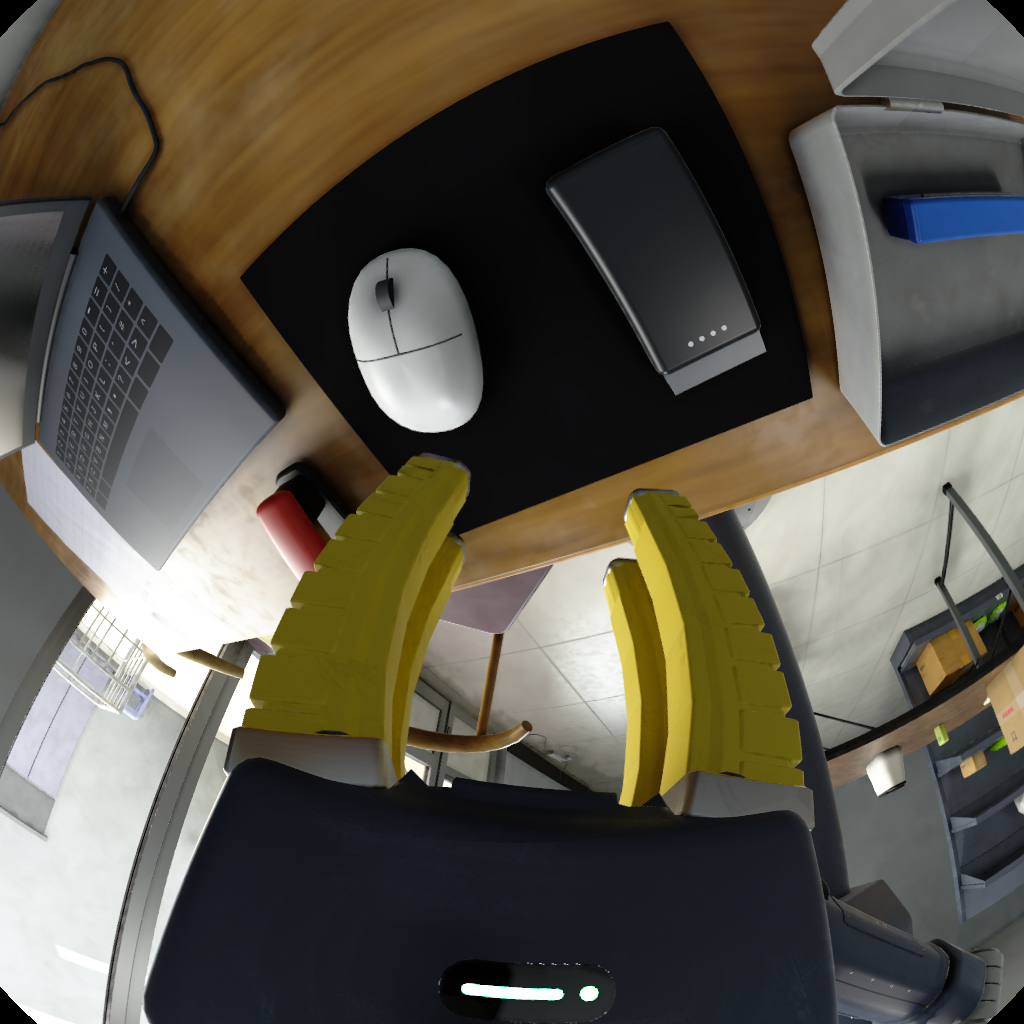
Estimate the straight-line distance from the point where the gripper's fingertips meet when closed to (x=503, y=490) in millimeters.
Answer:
118

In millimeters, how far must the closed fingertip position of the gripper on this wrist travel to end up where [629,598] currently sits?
38

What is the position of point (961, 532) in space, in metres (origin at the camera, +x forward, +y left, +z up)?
(1.131, -2.058, -0.094)

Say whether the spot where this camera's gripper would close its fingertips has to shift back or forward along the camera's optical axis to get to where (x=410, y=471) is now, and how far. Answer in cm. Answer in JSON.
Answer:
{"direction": "back", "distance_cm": 2.1}

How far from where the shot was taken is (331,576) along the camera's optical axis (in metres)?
0.083

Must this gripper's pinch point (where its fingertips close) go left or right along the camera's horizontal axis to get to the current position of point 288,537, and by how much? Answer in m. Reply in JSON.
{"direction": "left", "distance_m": 0.152}

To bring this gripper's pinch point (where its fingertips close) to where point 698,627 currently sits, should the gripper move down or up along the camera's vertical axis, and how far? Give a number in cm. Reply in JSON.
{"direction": "down", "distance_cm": 1.8}

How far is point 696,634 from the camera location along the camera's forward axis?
0.270 ft

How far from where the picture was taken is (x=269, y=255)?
171 mm

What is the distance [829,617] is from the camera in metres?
1.513

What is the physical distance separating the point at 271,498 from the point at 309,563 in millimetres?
48

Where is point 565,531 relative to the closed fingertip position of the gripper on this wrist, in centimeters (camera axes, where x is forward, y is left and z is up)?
(13.6, -2.6, -0.5)

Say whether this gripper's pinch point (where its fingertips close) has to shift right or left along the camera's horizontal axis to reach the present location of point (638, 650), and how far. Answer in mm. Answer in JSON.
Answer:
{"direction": "right", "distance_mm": 27}

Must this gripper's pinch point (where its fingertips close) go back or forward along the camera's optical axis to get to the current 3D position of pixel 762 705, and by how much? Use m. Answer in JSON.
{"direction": "back", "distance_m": 0.082}

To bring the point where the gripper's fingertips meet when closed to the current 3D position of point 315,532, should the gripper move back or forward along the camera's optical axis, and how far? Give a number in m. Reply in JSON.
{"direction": "forward", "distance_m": 0.104}

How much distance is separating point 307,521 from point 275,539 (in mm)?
27

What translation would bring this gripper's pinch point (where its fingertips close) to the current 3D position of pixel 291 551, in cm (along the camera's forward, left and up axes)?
(10.0, 15.3, -1.8)

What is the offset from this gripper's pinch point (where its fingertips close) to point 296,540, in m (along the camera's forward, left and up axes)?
(0.095, 0.146, -0.010)

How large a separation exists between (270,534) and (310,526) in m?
0.030

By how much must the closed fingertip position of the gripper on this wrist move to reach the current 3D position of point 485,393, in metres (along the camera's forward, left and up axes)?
(0.074, 0.025, 0.072)
